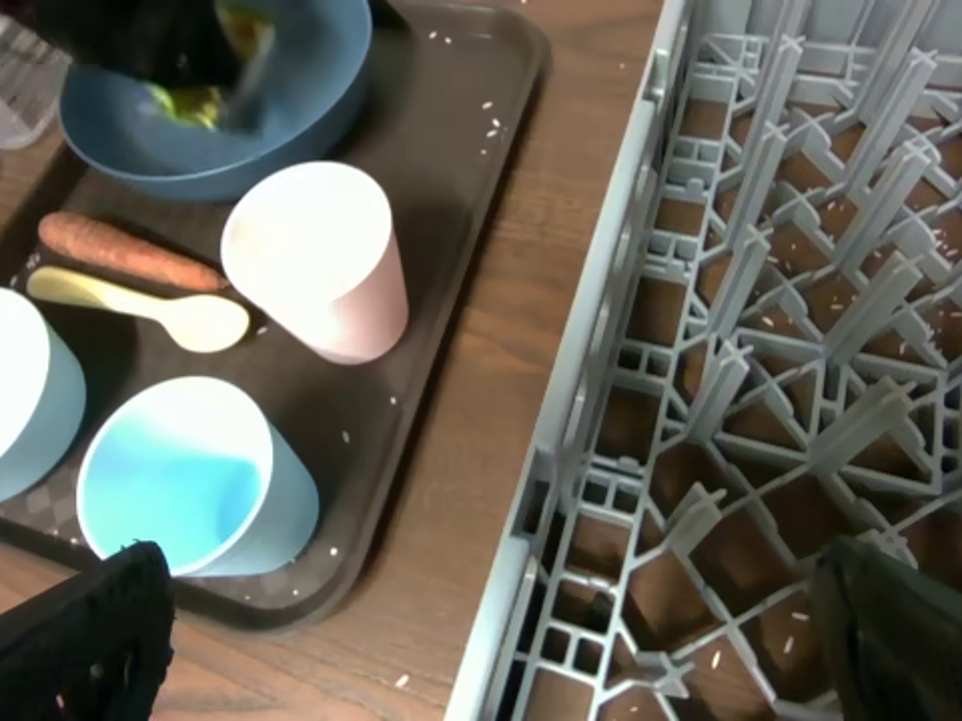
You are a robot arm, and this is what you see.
If the pink cup slid a bit rightward in the camera's view, would the room between it and the gripper become larger or smaller?
Options: smaller | larger
smaller
Relative to the pink cup, is the camera's pointing error a rightward one?
Options: yes | no
yes
If the carrot gets towed away from the middle of the image, which side goes first, left or right?
Options: right | left
left
If this photo were cropped to just its left half, would most of the carrot survive the crop?
Options: no | yes
yes
